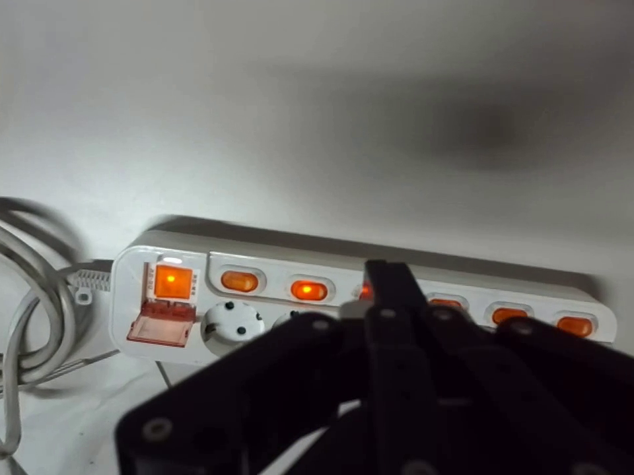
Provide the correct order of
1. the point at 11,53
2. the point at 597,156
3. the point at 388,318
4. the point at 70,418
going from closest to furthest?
the point at 388,318
the point at 11,53
the point at 597,156
the point at 70,418

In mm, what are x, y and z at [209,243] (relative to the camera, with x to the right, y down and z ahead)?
(-67, 4, 299)

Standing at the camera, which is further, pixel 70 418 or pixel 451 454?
pixel 70 418

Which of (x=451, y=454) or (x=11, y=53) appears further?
(x=11, y=53)

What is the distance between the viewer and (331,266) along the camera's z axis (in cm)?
29.5

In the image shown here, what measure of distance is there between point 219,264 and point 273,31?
0.143 metres

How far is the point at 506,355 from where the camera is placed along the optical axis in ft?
0.337

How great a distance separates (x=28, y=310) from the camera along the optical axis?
0.323 meters

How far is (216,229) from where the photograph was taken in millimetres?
319

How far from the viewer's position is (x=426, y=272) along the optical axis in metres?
0.316

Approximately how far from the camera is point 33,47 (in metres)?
0.283

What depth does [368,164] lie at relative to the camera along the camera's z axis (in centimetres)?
31.3

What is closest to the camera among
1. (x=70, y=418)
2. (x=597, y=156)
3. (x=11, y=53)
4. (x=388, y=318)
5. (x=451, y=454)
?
(x=451, y=454)

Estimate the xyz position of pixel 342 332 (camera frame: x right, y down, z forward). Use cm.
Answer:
(0.6, 2.4, 12.4)

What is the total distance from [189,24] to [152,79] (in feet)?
0.131

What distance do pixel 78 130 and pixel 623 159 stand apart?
34.8 cm

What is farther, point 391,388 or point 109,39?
point 109,39

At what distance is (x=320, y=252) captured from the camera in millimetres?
319

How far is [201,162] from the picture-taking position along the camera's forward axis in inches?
12.08

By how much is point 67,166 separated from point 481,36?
0.269 m

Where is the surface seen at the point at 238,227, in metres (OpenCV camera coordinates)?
(-0.052, -0.006, 0.320)

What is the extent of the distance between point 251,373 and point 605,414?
75 mm

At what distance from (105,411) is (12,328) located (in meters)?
0.086
